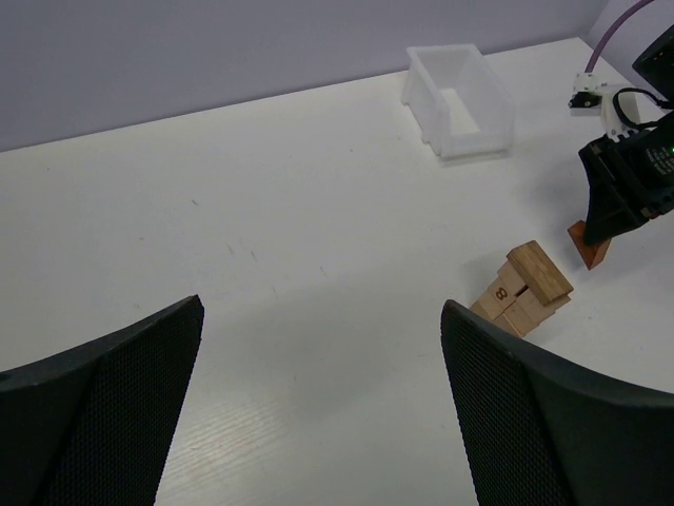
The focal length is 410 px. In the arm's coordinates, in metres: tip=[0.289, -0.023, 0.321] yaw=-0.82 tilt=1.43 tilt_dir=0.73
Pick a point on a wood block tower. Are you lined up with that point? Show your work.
Wood block tower: pixel (530, 289)
Where the gripper would land, going straight down: (300, 434)
Gap right in the picture ≈ 0.210 m
Gap up in the picture ≈ 0.117 m
Picture right, in the arm's axes = (cos(yaw), sin(yaw)) = (cos(-0.82), sin(-0.82)) = (0.682, -0.731)
Picture up, in the arm's axes = (-sin(yaw), cos(yaw)) = (0.731, 0.682)
Move = gap right · picture right + gap up · picture up = 0.210 · (0.682, -0.731) + 0.117 · (0.731, 0.682) = (0.229, -0.074) m
New position = tip + move = (0.289, -0.023) + (0.229, -0.074) = (0.518, -0.097) m
Distance to move = √(0.229² + (-0.074)²) = 0.241 m
Lined up (within 0.02 m)? 0.241 ≥ 0.02, so no
